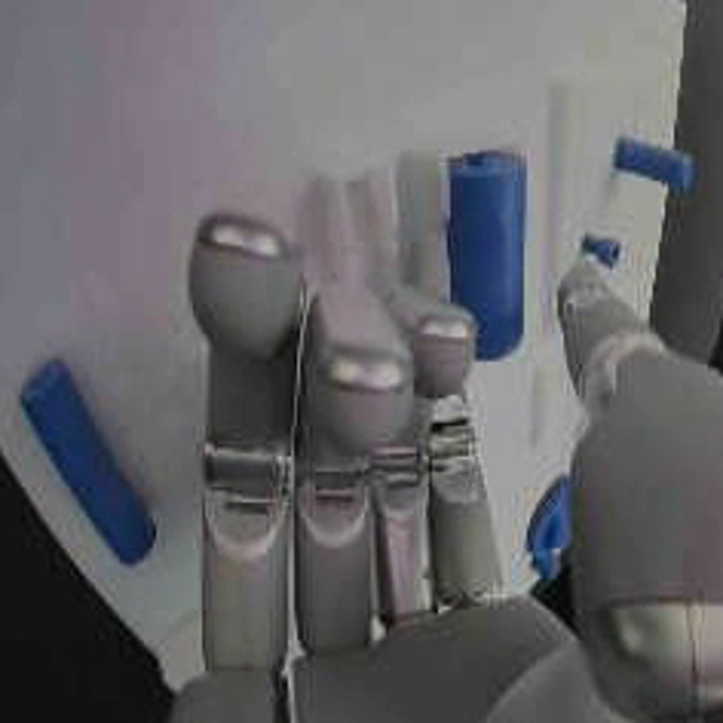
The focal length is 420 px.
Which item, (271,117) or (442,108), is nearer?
(271,117)

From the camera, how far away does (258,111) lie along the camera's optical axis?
4.22 inches

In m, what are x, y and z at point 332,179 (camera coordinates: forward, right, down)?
(0.125, -0.010, -0.044)

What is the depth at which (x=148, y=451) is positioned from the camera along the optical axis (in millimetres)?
124

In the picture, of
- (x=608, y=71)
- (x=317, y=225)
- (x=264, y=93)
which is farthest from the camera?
(x=608, y=71)

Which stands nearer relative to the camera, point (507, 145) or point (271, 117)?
point (271, 117)

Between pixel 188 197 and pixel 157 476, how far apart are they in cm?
6.8

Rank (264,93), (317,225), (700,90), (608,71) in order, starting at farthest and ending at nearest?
(700,90)
(608,71)
(317,225)
(264,93)

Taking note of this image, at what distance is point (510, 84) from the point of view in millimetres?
140

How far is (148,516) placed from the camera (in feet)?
0.377

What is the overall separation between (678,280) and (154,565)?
0.452 meters

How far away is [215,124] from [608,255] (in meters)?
0.178

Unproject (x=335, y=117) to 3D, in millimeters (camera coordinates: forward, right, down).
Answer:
(118, -10, -58)

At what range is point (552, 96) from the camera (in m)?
0.151

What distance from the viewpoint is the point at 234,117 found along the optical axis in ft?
0.344

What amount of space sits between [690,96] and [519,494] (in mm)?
286

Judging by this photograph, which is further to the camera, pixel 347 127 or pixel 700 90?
pixel 700 90

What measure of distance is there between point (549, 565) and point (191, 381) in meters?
0.286

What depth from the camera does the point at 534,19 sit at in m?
0.133

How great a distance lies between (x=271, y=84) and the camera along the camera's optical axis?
106 millimetres

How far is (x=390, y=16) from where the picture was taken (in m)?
0.112

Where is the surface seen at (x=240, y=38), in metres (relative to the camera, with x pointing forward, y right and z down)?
(0.098, -0.036, -0.066)

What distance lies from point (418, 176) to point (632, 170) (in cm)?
12.8
